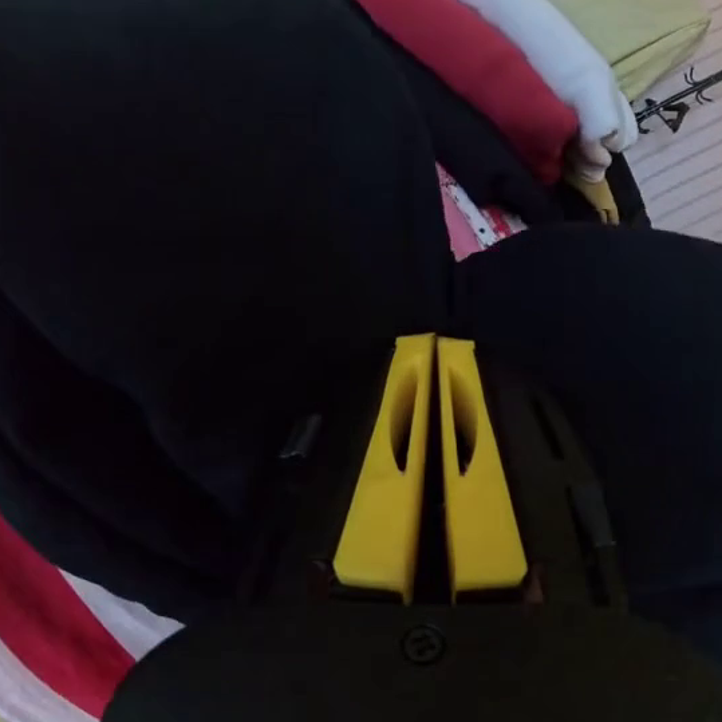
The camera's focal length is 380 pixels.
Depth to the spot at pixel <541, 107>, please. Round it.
about 11 in
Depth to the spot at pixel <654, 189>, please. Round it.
about 60 in
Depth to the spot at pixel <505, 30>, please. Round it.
about 11 in
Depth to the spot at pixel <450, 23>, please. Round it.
about 11 in
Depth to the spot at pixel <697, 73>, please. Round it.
about 42 in
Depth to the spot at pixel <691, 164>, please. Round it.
about 53 in
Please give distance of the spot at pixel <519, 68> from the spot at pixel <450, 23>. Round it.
about 3 in
